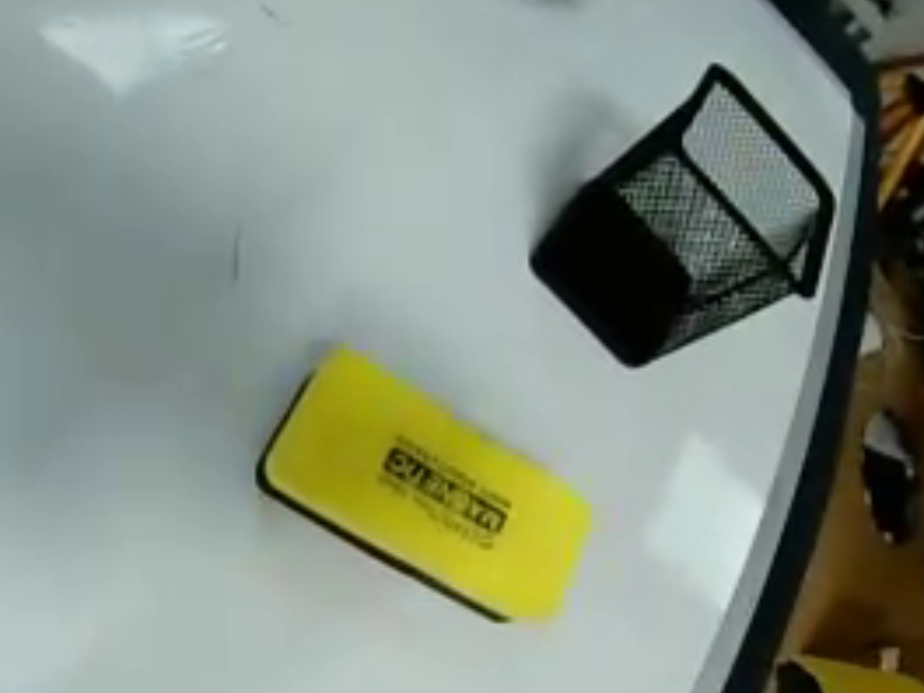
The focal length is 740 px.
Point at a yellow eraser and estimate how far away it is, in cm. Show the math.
Pixel: (376, 460)
Edge pixels: (393, 561), (471, 425)
Apparent size = √((471 - 393)² + (561 - 425)²) = 157 px
True size ≈ 5.0 cm
Depth = focal length × true size / apparent size = 740 × 5.0 / 157 = 23.6 cm
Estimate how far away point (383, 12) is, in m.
0.332
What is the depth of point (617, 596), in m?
0.271
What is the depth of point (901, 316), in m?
1.896
